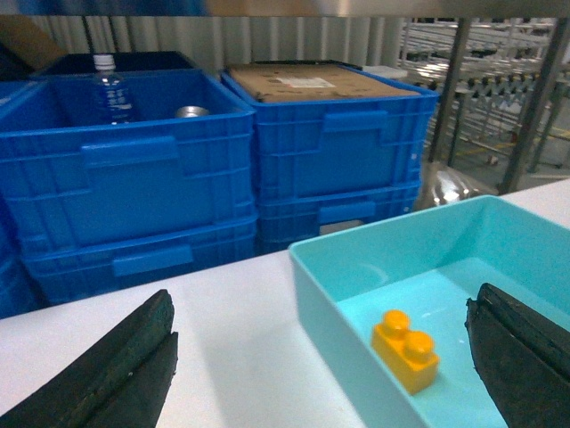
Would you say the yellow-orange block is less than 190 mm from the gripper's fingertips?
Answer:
No.
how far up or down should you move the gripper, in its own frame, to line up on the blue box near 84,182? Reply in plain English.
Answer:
The up/down move of the end effector in its own frame that lines it up with the blue box near 84,182 is 106 mm down.
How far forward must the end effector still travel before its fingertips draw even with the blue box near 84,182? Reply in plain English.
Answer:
Along the tool axis, the blue box near 84,182 sits beyond the tool tip by 321 mm.
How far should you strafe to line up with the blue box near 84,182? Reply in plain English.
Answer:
Compared with the fingertips, the blue box near 84,182 sits off to the side by 253 mm to the left.
